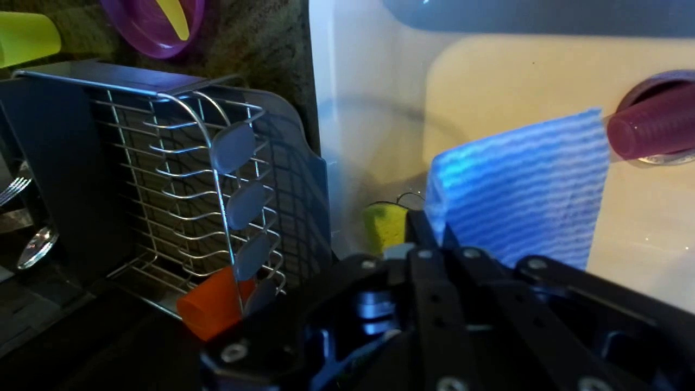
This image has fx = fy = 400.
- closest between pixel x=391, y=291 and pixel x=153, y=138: pixel x=391, y=291
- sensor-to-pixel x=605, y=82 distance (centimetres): 48.7
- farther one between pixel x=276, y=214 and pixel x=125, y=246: pixel x=125, y=246
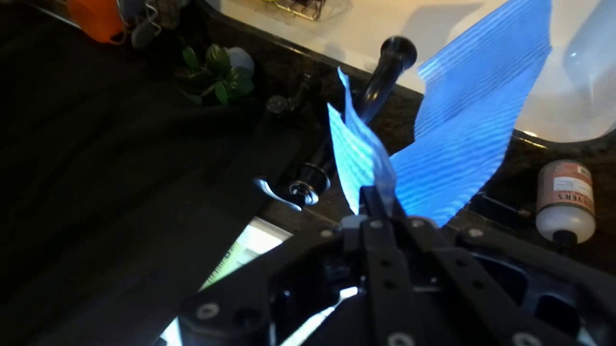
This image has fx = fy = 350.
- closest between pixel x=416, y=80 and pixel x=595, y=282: pixel x=595, y=282
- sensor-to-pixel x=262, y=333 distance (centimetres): 8.7
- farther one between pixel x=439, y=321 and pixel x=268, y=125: pixel x=268, y=125
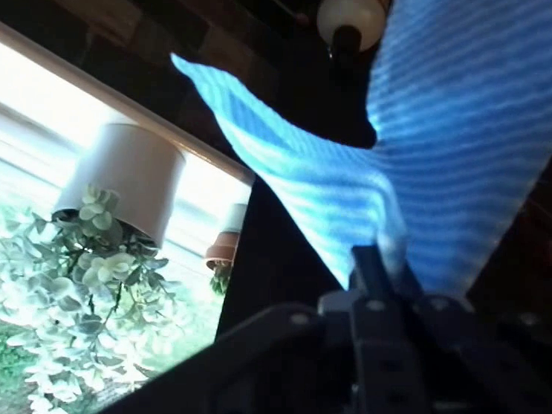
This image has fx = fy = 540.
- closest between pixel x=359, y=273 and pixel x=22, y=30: pixel x=359, y=273
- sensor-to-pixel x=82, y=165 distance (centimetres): 46.4
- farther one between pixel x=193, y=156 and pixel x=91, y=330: pixel x=193, y=156
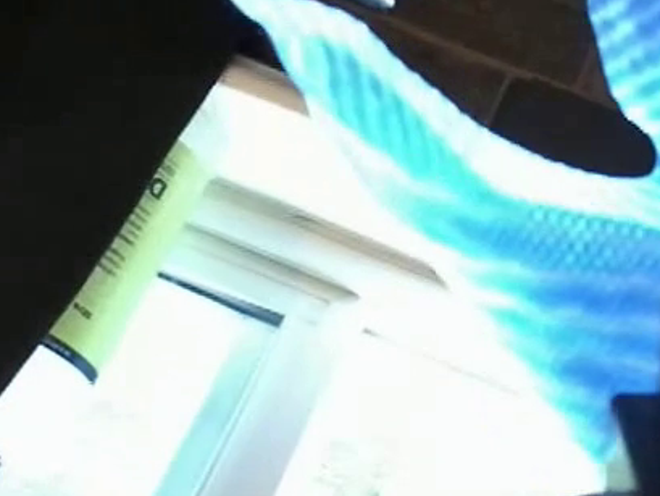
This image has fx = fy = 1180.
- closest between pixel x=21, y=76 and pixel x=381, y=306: pixel x=21, y=76
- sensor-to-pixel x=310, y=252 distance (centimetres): 61.2
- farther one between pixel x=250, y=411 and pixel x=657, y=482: pixel x=250, y=411
